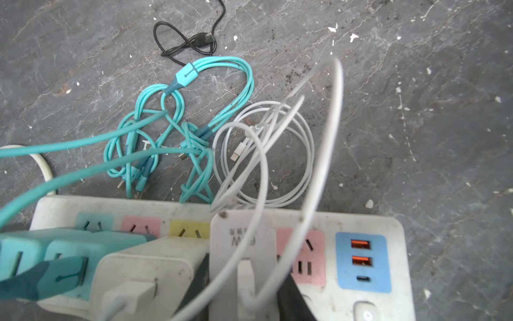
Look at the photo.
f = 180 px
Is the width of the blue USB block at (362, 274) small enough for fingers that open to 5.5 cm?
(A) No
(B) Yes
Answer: B
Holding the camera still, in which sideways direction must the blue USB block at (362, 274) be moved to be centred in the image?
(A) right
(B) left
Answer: B
